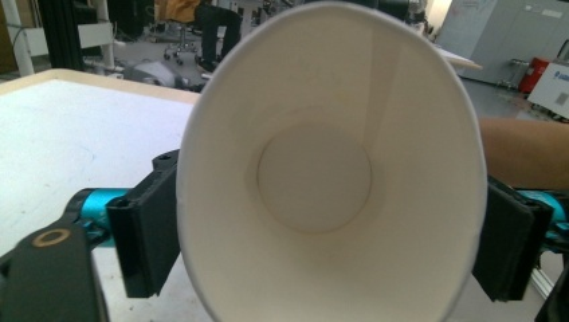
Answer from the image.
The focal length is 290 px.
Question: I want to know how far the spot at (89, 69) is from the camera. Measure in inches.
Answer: 85.7 in.

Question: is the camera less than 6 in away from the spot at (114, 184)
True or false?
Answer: False.

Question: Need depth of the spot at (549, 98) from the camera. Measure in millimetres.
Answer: 4177 mm.

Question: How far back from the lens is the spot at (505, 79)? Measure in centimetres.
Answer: 500.0 cm.

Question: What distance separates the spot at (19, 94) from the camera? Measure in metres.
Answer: 0.421 m.

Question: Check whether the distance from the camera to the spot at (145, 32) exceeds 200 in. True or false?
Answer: False.

